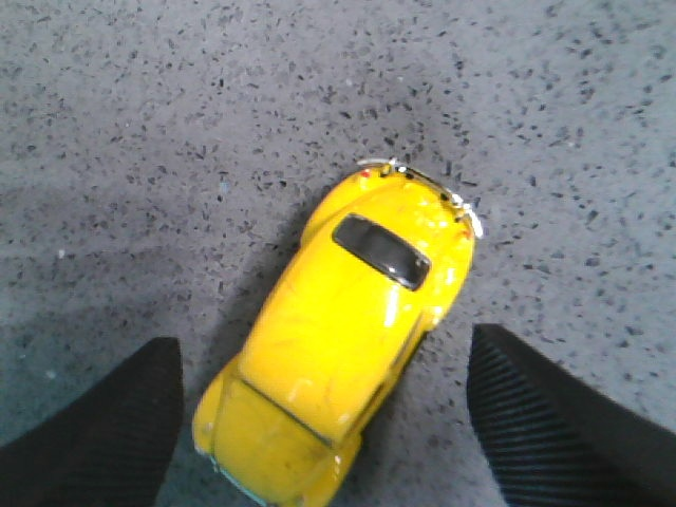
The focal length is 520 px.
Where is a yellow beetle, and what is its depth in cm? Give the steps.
Location: (376, 274)
Edges: (270, 295), (399, 375)
Size in the image = sqrt((399 - 270)^2 + (375 - 295)^2) = 152 px
True size ≈ 4.1 cm
Depth = focal length * true size / size in the image = 520 * 4.1 / 152 = 14.0 cm
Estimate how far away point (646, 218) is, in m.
0.147
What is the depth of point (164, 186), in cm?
17.7
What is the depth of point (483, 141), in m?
0.155
